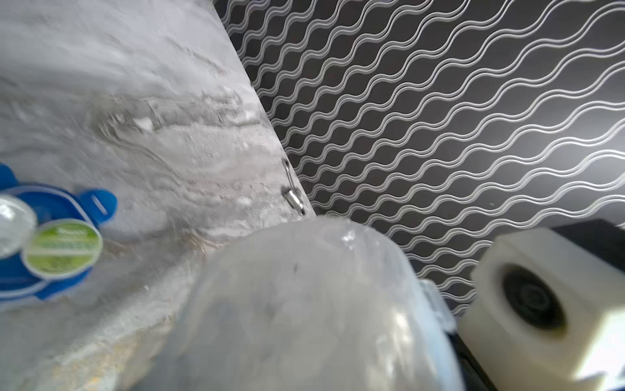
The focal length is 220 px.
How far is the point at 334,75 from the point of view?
19.66 inches

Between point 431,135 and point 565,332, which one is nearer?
point 565,332

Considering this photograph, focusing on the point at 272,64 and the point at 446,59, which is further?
the point at 272,64

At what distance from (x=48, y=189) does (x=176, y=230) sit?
0.116 metres

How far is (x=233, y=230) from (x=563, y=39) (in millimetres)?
604

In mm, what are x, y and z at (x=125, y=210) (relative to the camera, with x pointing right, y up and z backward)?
(-199, -26, -238)

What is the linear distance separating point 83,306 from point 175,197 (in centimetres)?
13.0

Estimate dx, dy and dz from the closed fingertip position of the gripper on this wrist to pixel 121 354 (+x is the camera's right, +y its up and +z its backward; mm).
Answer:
(-174, -97, -109)

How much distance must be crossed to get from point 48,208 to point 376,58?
1.725 feet

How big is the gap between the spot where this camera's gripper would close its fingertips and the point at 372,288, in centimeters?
9.7

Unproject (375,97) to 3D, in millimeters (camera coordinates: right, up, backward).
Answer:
(149, 180, -479)

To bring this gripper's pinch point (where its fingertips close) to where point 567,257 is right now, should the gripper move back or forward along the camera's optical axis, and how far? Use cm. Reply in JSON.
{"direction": "back", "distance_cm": 2.4}

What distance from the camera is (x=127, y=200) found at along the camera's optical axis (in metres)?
0.242

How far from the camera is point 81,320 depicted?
18.9cm

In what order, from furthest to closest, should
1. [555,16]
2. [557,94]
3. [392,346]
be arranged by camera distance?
[557,94], [555,16], [392,346]

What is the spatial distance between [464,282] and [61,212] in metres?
0.715

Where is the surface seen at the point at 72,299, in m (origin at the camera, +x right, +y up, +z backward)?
(-0.203, -0.092, -0.188)

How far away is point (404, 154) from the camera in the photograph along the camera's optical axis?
1.613 ft

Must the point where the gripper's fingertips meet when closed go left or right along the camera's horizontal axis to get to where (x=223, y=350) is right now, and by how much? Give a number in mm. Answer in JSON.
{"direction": "left", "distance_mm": 26}

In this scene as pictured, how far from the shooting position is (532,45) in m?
0.365

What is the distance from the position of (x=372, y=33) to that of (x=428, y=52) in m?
0.115

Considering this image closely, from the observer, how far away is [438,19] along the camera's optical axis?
1.314ft

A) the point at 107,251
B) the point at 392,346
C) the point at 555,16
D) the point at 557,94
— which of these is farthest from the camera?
the point at 557,94

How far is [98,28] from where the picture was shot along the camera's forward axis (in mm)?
270

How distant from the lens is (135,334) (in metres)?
0.215

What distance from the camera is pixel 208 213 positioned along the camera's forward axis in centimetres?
31.9

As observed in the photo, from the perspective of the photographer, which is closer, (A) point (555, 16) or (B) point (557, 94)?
(A) point (555, 16)
